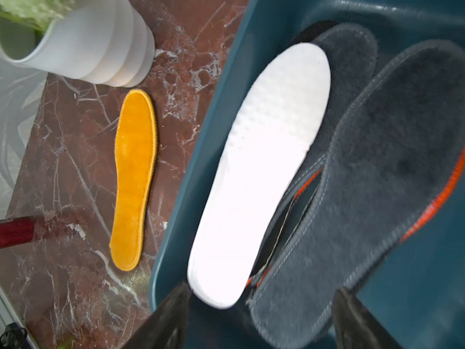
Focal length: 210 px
> how far in front of the tool tip is the dark grey insole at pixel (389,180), along the approach
Measure in inches. Just the number.
2.9
> The dark grey insole — how much sideways and how much up or down to line up? Measure in inches. Just the number. Count right and up as positive.
3.7, 0.6
